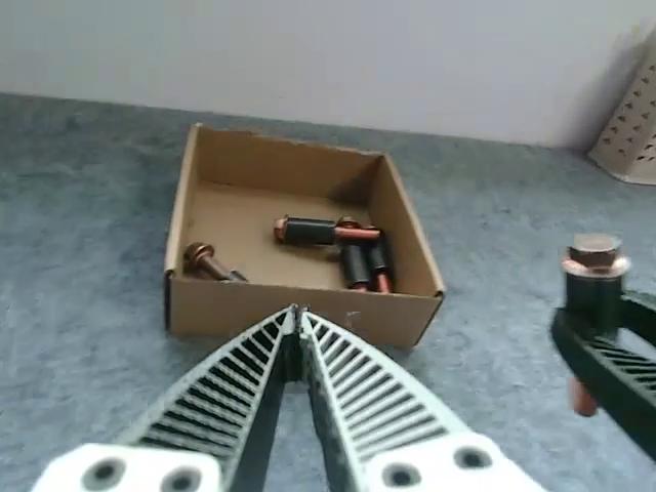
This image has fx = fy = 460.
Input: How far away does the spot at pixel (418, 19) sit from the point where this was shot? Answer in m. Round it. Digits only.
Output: 0.44
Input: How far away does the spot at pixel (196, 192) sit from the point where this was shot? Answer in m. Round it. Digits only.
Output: 0.35
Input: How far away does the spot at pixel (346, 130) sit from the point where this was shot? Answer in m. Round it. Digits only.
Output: 0.50
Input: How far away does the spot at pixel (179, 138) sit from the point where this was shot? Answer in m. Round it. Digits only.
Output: 0.41
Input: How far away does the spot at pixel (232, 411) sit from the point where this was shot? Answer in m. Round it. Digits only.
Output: 0.09
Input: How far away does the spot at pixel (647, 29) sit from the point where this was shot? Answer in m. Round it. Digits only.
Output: 0.50
